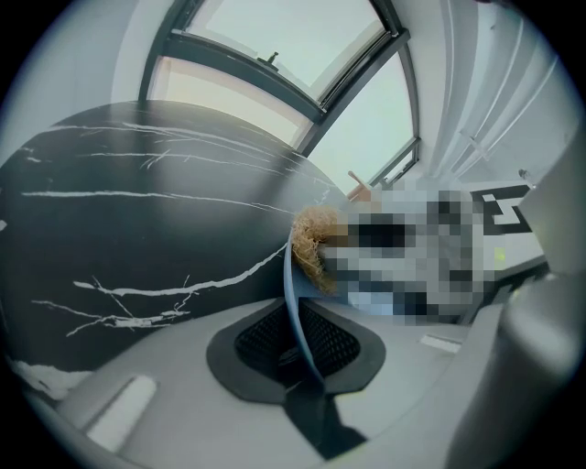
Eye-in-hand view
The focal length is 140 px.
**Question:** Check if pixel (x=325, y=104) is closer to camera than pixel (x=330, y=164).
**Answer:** yes

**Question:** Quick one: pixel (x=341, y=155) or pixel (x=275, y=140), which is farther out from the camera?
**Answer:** pixel (x=341, y=155)

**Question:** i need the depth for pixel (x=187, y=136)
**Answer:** roughly 6.5 in

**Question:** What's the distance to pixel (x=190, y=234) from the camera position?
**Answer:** roughly 3.9 in

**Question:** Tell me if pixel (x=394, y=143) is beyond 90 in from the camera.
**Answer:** no

